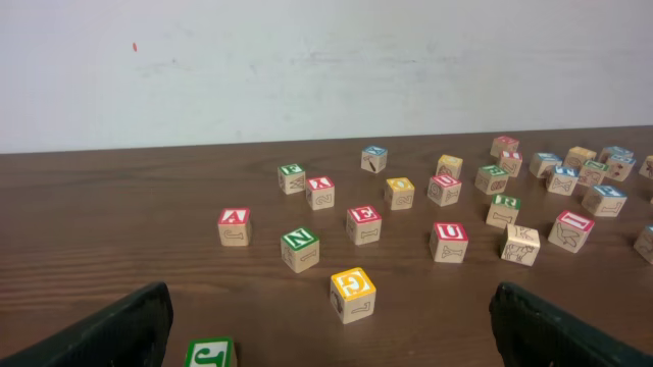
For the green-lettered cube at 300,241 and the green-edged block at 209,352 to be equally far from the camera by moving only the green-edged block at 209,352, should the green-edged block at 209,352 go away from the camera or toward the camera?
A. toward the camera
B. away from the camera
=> B.
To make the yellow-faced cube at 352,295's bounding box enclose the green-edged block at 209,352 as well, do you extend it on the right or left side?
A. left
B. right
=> A.
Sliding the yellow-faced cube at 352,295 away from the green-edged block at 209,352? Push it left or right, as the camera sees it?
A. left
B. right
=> B.
